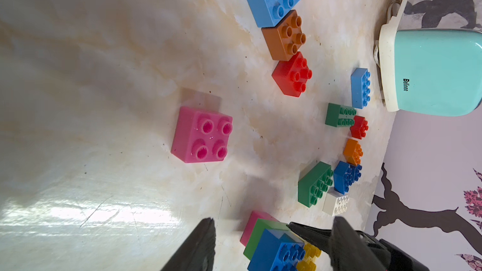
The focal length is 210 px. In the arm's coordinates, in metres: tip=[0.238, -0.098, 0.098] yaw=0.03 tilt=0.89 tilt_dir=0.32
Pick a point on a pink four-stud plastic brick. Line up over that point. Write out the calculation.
Pink four-stud plastic brick: at (200, 135)
Where the gripper would land: (177, 168)
Offset right in the picture ≈ 0.008 m
Offset up in the picture ≈ 0.025 m
Picture right, in the arm's axes = (cos(yaw), sin(yaw)) = (cos(0.03), sin(0.03)) = (1.000, 0.030)
Picture up, in the arm's axes = (-sin(yaw), cos(yaw)) = (-0.030, 1.000)
Move = offset right × picture right + offset up × picture up = 0.008 × (1.000, 0.030) + 0.025 × (-0.030, 1.000) = (0.007, 0.025) m
Goal = tip + move = (0.238, -0.098) + (0.007, 0.025) = (0.245, -0.073) m
Length of the move = √(0.007² + 0.025²) = 0.026 m
Lined up before the move (within 0.02 m)? 0.026 ≥ 0.02, so no
